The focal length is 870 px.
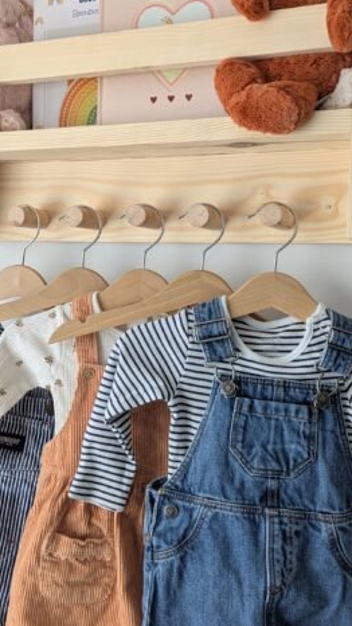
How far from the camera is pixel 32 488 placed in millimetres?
1186

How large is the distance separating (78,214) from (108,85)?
0.17 m

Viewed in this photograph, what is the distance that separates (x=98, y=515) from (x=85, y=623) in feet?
0.46

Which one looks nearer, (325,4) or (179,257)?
(325,4)

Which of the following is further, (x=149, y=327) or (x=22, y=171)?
(x=22, y=171)

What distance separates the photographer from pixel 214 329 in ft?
3.35

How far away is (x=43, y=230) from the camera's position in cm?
125

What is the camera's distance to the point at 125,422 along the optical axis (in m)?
1.06

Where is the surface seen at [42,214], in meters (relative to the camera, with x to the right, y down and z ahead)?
(-0.19, -0.14, 1.23)

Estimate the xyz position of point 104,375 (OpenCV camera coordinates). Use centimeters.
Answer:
(-9, 8, 107)

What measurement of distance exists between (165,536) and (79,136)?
50 centimetres

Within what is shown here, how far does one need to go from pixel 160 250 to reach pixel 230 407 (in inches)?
11.4

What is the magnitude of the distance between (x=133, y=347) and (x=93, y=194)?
281 mm

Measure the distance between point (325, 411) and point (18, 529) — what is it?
18.3 inches

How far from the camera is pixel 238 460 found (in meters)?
1.02

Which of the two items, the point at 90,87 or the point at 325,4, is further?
the point at 90,87

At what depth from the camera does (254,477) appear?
1020mm

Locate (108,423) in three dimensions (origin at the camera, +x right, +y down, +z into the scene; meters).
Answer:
(-0.08, 0.13, 1.05)

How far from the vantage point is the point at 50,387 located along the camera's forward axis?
1.16m

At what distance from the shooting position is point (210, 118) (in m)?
1.02

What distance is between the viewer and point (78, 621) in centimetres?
111
